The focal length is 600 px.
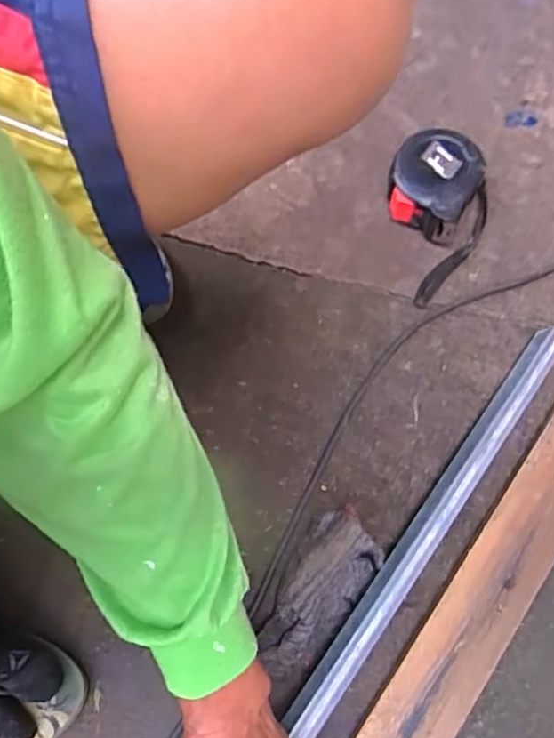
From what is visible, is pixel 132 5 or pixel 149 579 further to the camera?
pixel 149 579

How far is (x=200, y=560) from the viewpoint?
0.287 metres

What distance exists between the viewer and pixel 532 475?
1.595 feet

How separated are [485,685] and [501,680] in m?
0.021

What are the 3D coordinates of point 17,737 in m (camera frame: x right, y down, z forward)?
(-0.190, 0.267, 0.373)

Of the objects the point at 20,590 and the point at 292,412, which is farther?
the point at 292,412

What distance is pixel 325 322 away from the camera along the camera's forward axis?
568 mm

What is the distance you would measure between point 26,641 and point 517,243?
54.8 centimetres

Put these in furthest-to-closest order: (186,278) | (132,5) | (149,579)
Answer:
(186,278) > (149,579) > (132,5)

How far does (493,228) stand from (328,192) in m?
0.156

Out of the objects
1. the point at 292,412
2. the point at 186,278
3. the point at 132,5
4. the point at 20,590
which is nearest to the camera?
the point at 132,5

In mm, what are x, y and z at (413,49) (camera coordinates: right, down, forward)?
(134, -288, 714)

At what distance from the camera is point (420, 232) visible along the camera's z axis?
0.612m

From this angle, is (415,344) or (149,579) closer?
(149,579)

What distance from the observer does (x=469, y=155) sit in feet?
1.974

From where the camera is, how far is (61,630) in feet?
1.426

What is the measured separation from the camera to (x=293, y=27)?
23.2cm

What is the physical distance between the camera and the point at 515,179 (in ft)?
2.113

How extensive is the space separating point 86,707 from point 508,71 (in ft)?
2.318

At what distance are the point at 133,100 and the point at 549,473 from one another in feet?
1.326

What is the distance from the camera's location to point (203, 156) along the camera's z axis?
10.28 inches

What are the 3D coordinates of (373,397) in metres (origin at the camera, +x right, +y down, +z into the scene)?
(0.083, 0.035, 0.533)

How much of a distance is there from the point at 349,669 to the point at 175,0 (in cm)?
37.5
